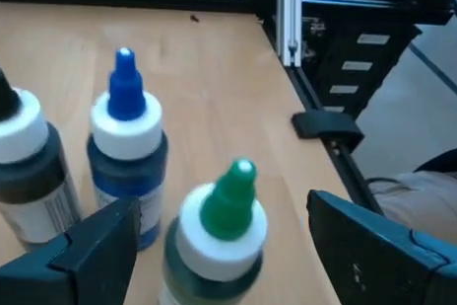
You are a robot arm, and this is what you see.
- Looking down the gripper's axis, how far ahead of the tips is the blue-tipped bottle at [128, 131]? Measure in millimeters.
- 11 mm.
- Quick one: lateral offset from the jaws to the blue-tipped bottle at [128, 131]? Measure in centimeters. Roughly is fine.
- 3 cm to the left.
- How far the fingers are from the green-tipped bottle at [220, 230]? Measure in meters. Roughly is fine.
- 0.02 m.
